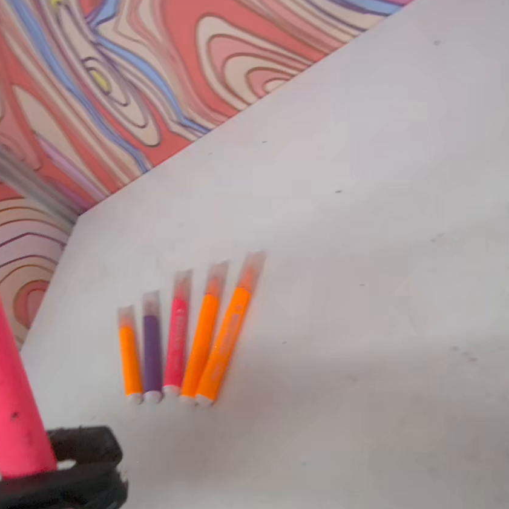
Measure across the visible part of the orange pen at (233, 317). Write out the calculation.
Physical span ≈ 14.1 cm
Edge pixels: (202, 405), (256, 253)
Apparent span = √((256 - 202)² + (405 - 253)²) = 161 px
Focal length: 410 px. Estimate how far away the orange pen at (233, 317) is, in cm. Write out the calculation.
Distance from the camera = focal length · physical span / apparent span = 410 · 14.1 / 161 = 35.9 cm
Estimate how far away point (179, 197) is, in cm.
54.8
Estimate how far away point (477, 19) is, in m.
0.348
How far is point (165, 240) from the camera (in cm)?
51.3
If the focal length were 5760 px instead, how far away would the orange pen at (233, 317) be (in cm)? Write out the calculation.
Distance from the camera = focal length · physical span / apparent span = 5760 · 14.1 / 161 = 504.4 cm
